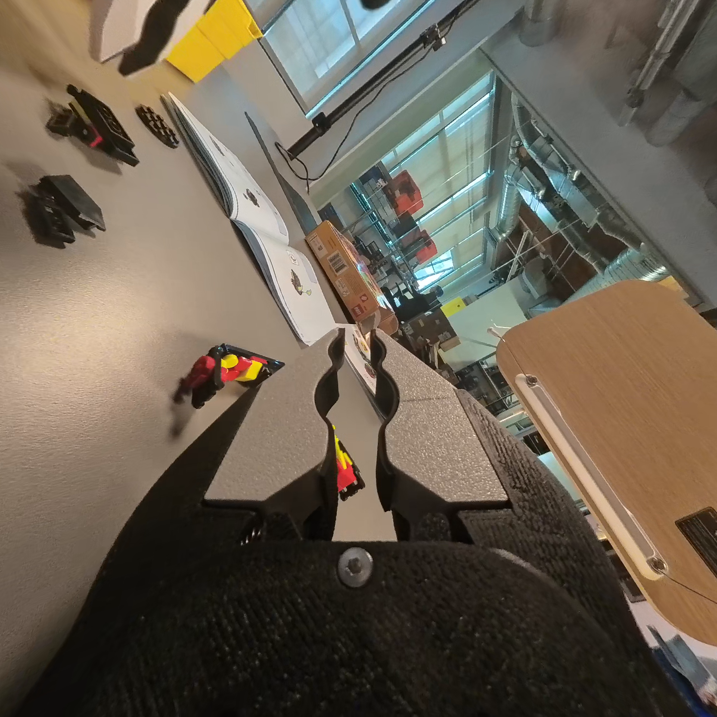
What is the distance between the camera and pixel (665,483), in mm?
The depth of pixel (665,483) is 306 millimetres.
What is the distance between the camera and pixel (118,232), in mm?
The depth of pixel (118,232) is 152 millimetres.
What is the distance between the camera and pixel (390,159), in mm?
The depth of pixel (390,159) is 3939 millimetres.
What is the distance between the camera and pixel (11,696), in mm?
The depth of pixel (11,696) is 63 millimetres.
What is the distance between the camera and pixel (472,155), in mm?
The depth of pixel (472,155) is 4573 millimetres.
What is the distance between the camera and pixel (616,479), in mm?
The depth of pixel (616,479) is 314 millimetres.
